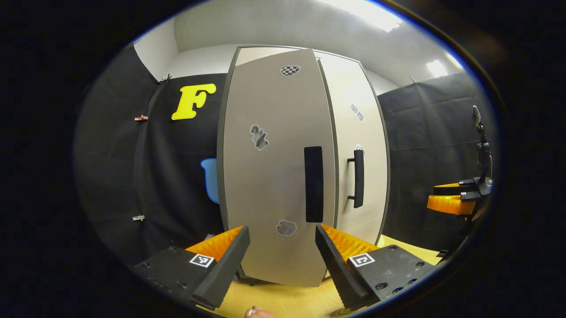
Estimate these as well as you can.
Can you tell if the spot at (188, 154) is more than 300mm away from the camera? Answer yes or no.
yes
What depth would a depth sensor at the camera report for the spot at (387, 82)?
1524mm
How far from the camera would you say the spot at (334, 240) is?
103mm
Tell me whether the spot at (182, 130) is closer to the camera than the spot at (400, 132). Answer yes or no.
yes
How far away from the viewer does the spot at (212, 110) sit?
769mm
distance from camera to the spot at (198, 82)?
739mm
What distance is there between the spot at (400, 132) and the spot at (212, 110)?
1421mm
